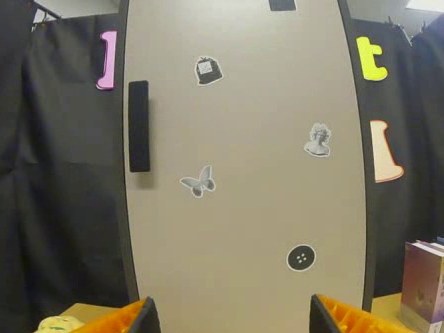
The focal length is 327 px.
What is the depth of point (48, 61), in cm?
122.9
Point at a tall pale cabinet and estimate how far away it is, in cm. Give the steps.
Position in the image: (244, 142)
Endpoints: (124, 153), (368, 133)
Size in the image = √((368 − 124)² + (153 − 133)²) = 245 px
Real size ≈ 33.9 cm
Distance from the camera = focal length × real size / size in the image = 327 × 33.9 / 245 = 45.2 cm
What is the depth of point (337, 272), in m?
0.42
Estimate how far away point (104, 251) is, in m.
1.02
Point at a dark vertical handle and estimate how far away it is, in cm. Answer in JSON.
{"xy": [138, 127], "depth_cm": 42.7}
